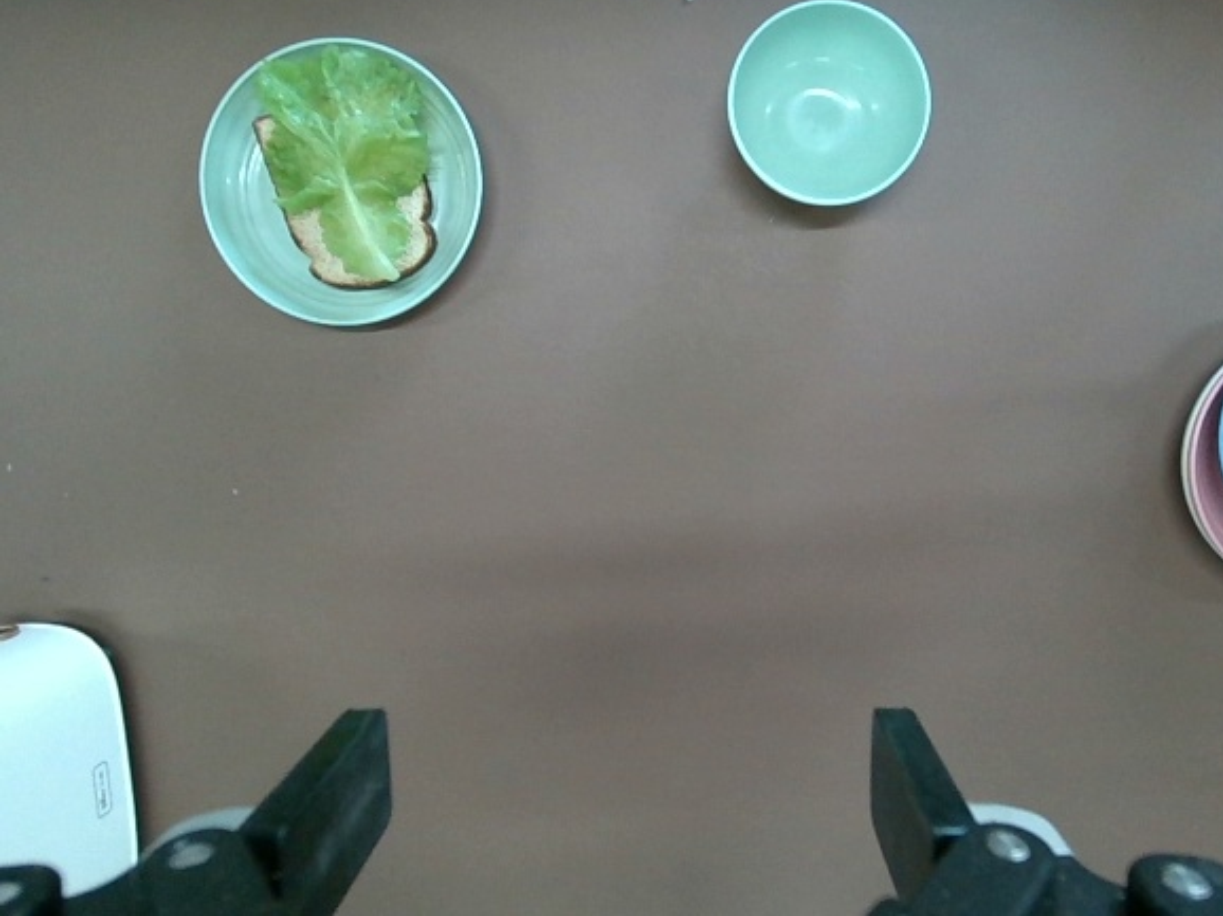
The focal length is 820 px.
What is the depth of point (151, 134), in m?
0.60
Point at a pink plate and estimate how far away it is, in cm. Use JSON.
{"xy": [1215, 513], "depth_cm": 58.5}
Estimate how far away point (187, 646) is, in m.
0.62
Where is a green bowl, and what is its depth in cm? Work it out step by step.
Pixel: (830, 89)
Endpoints: (728, 101), (929, 101)
Size in pixels = 929 - 728 = 201 px
Physical size: about 13.5 cm
Distance from the camera = focal length * physical size / size in pixels = 820 * 13.5 / 201 = 55.1 cm
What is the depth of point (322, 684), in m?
0.62
